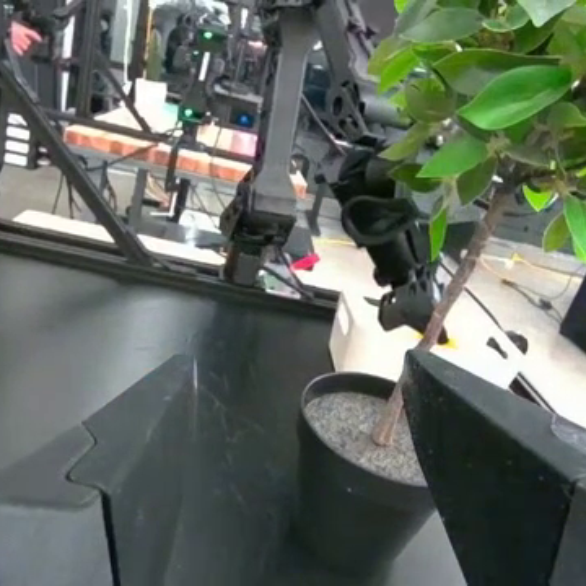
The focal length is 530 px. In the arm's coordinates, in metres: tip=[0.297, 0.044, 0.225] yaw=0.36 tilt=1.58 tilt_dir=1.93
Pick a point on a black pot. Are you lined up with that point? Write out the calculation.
Black pot: at (363, 511)
Going straight down, the gripper lands: below the picture
Offset right in the picture ≈ 0.095 m
Offset up in the picture ≈ 0.158 m
Picture right, in the arm's axes = (cos(yaw), sin(yaw)) = (cos(0.36), sin(0.36)) = (0.936, 0.352)
Picture up, in the arm's axes = (-sin(yaw), cos(yaw)) = (-0.352, 0.936)
Move = offset right * picture right + offset up * picture up = 0.095 * (0.936, 0.352) + 0.158 * (-0.352, 0.936) = (0.033, 0.181) m
Goal = tip + move = (0.297, 0.044) + (0.033, 0.181) = (0.330, 0.225) m
Length of the move = sqrt(0.033^2 + 0.181^2) = 0.184 m
Lined up (within 0.02 m)? 0.184 >= 0.02, so no
